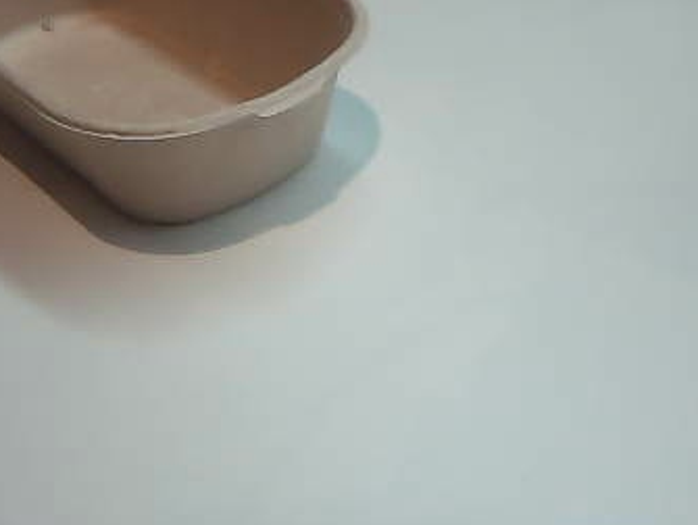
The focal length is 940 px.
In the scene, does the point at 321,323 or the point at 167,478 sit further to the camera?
the point at 321,323

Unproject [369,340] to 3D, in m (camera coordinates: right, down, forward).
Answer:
(0.006, 0.022, 0.268)

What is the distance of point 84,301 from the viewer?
11.10 inches

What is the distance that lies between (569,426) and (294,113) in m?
0.121

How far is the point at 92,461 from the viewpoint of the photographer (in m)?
0.240

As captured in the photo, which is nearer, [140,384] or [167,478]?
[167,478]

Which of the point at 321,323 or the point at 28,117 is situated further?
the point at 28,117

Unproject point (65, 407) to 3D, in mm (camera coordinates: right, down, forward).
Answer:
(-74, 38, 253)

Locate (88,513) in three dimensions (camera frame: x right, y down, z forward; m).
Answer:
(-0.062, 0.059, 0.229)

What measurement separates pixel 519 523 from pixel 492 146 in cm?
15.1

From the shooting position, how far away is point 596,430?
24.3 cm

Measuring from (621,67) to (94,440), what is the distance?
0.247 meters

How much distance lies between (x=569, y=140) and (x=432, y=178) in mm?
55

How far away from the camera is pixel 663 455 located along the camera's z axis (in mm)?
237

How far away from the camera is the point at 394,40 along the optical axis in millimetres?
392

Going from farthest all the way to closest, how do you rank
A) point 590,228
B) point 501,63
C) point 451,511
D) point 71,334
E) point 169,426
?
point 501,63, point 590,228, point 71,334, point 169,426, point 451,511

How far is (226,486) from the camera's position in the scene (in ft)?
0.767

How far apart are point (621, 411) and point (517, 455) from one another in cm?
3.2

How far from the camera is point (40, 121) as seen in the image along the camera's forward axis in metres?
0.291

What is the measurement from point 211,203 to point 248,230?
0.050 feet

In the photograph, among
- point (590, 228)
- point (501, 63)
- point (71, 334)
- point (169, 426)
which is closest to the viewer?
point (169, 426)

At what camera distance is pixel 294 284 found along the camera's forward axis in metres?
0.285

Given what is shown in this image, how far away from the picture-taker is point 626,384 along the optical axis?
0.832 ft
